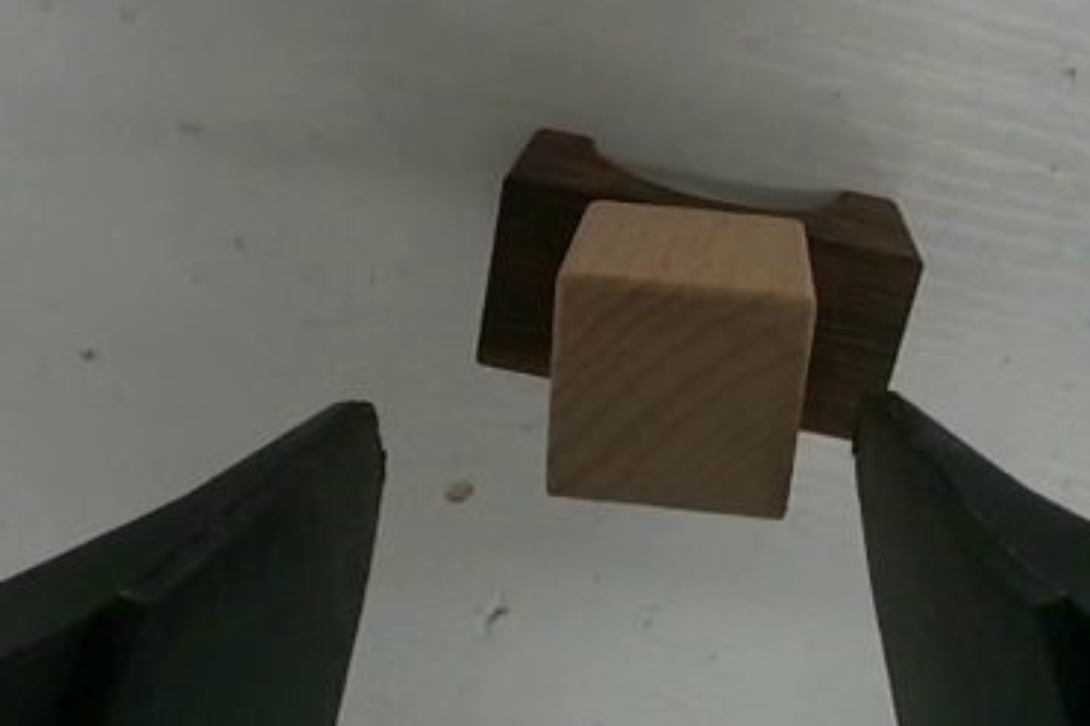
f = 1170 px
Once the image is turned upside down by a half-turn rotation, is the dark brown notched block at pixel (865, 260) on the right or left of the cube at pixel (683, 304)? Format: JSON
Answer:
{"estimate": "left"}
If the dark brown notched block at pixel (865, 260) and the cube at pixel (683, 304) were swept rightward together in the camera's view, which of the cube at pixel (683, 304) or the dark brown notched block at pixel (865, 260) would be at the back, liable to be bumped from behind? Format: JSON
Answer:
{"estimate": "the cube"}
